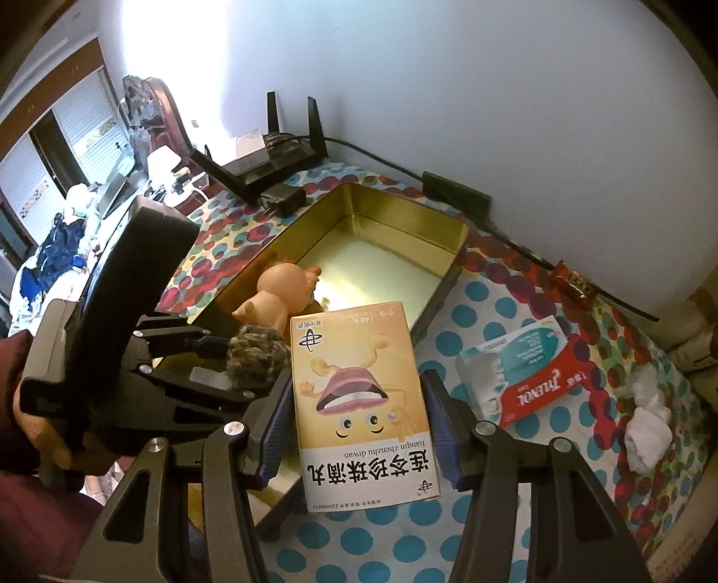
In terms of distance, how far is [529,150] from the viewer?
210 mm

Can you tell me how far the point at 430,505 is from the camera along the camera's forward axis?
0.156 metres

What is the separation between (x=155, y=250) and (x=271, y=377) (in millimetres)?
117

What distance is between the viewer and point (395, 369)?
0.340ft

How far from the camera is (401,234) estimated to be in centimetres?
28.9

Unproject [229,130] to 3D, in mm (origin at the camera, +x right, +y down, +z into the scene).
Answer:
(-364, -490, 602)

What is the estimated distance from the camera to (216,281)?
0.299m

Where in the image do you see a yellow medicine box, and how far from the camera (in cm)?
(359, 404), 9.7 cm

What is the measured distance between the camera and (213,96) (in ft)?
1.734

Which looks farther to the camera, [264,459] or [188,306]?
[188,306]

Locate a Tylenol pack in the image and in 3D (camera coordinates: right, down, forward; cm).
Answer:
[525, 368], at (13.0, 5.0, 18.3)

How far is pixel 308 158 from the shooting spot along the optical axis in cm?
38.9

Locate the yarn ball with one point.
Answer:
(256, 354)

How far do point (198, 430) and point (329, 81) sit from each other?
440 millimetres

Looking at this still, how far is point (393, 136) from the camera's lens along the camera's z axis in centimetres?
31.9

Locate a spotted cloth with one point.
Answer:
[425, 540]

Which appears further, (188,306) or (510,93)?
(188,306)

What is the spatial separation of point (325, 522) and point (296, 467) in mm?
50

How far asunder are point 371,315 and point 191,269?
1.007 feet

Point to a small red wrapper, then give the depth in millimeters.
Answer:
(575, 283), 224 millimeters

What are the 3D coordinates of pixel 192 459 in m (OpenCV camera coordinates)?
(-0.050, 0.047, 0.062)
